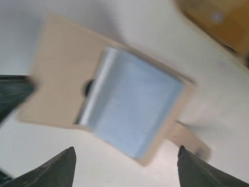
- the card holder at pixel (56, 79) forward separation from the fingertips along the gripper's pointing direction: 87 mm
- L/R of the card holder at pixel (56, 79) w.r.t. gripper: Left
